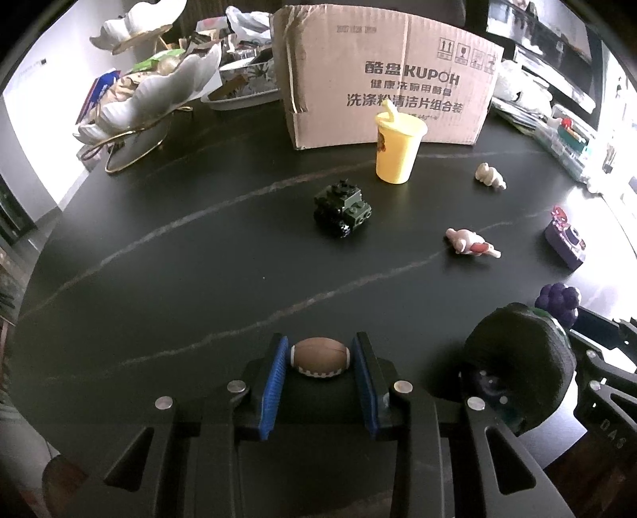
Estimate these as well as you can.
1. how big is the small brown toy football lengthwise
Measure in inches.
Roughly 1.1 inches
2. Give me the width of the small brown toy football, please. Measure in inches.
Roughly 0.8 inches
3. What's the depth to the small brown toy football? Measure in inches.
Roughly 4.3 inches
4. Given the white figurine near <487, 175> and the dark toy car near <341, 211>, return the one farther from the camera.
The white figurine
